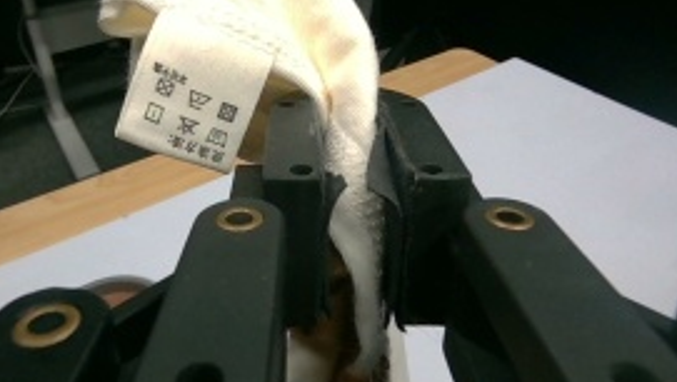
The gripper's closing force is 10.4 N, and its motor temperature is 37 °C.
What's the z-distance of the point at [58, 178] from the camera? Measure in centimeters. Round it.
162
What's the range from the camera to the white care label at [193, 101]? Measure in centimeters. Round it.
9
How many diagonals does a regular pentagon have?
A regular pentagon has five diagonals.
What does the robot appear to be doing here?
It seems to be gripping and holding up a piece of cream-coloured fabric.
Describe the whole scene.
A black gripper holds a cream-coloured piece of cloth between its two jaws, and a white tag with printed symbols hangs from the cloth. Beneath it is a table with a white surface and a wooden edge. The background is dark, with a grey metal leg visible at the upper left.
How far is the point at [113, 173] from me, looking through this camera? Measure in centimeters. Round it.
58
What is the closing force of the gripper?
The gripper's closing force is 10.4 N.
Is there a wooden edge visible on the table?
Yes, a light wooden edge can be seen along the table.
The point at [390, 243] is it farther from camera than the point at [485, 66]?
Nope
